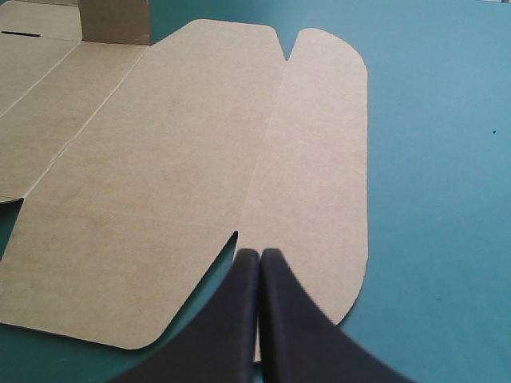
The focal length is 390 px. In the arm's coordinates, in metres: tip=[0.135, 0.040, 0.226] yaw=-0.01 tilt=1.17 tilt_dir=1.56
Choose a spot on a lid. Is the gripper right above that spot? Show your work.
Lid: pixel (199, 159)
Where the gripper would land: below the picture
Gap right in the picture ~ -0.054 m
Gap up in the picture ~ 0.208 m
Picture right, in the arm's axes = (cos(yaw), sin(yaw)) = (cos(-0.01), sin(-0.01)) = (1.000, -0.010)
Picture up, in the arm's axes = (-sin(yaw), cos(yaw)) = (0.010, 1.000)
Move = gap right * picture right + gap up * picture up = -0.054 * (1.000, -0.010) + 0.208 * (0.010, 1.000) = (-0.052, 0.209) m
New position = tip + move = (0.135, 0.040) + (-0.052, 0.209) = (0.083, 0.249) m
Length of the move = sqrt((-0.052)**2 + 0.209**2) = 0.215 m
Lined up (within 0.02 m)? 0.215 >= 0.02, so no
